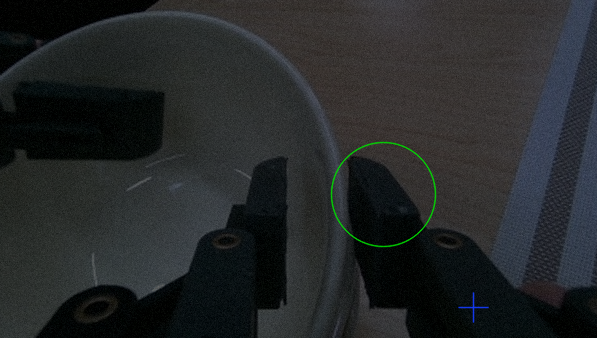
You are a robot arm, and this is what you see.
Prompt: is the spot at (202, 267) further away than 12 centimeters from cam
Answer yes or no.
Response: No

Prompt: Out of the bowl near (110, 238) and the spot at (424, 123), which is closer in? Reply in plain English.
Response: the bowl near (110, 238)

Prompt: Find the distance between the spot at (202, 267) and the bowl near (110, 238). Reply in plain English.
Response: About 13.4 centimeters, straight-line.

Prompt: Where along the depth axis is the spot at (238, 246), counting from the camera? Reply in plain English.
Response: The spot at (238, 246) sits about 6.6 centimeters away.

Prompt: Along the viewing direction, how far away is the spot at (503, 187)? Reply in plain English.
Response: It's about 18.5 centimeters away.

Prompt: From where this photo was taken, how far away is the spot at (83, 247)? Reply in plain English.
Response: Roughly 16.5 centimeters from the viewpoint.

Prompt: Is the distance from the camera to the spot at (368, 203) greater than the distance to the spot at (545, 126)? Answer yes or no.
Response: No

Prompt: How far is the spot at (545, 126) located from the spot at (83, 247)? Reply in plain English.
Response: It comes to 25.8 centimeters.

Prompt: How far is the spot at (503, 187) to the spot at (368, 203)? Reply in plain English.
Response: Estimated: 14.0 centimeters.

